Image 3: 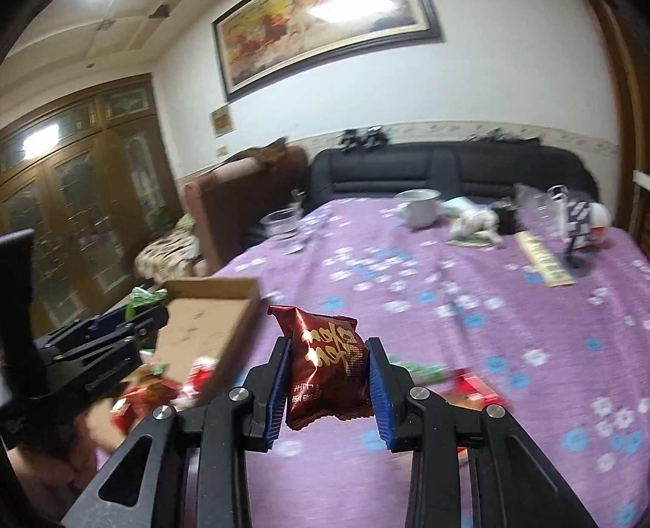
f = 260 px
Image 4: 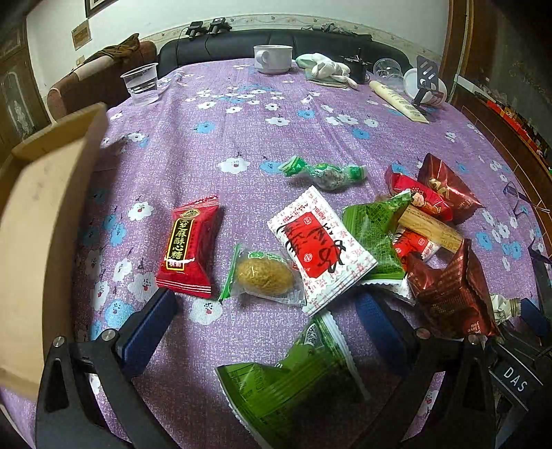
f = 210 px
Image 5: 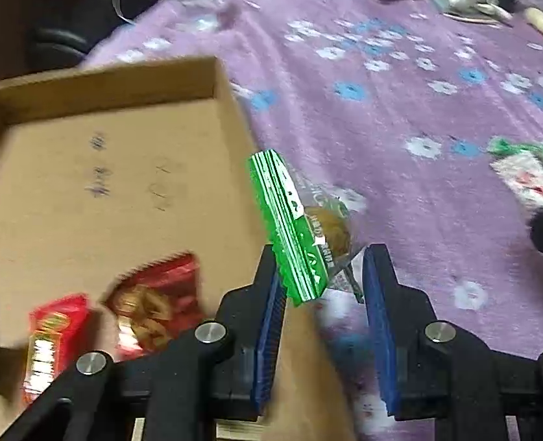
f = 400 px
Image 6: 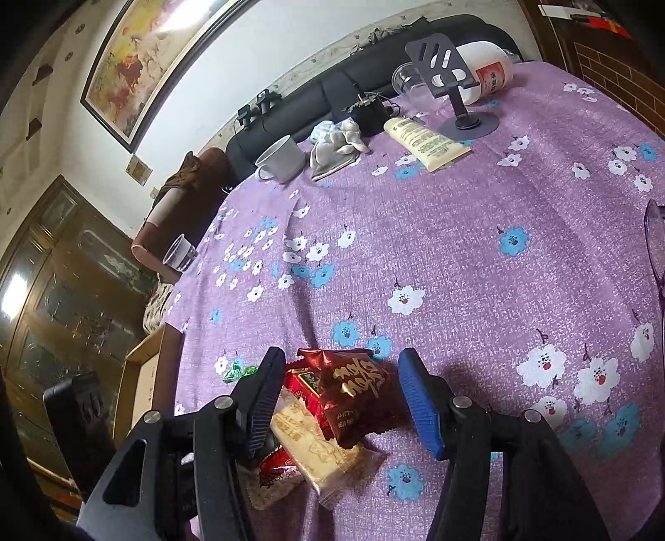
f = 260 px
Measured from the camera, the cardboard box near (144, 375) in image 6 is 14.9 in away.
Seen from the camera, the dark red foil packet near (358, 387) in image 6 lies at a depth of 4.6 in.
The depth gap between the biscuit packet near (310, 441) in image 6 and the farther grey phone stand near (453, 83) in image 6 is 2.5 in.
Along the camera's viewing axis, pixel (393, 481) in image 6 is 4.3 in out.
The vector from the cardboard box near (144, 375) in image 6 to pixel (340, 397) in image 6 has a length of 19.2 in.
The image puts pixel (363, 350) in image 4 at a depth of 3.6 in.
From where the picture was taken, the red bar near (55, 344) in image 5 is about 6.0 in away.
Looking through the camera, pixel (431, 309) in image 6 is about 6.2 in away.
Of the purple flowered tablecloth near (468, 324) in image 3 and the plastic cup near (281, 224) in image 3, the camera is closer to the purple flowered tablecloth.
